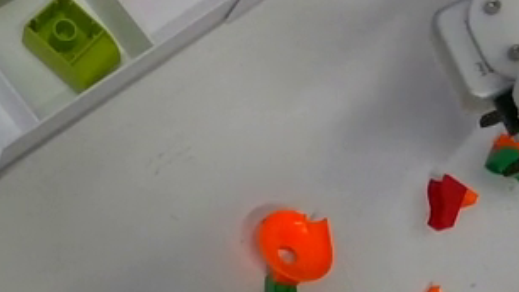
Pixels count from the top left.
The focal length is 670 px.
Q: If each half of the frame held a separate inventory, which half's inventory, right or left, would be missing the green brick at (70, 41)?
A: right
Q: Gust hitting the green brick at (70, 41) on its centre-facing side: would it move right or left in the photo?
A: left
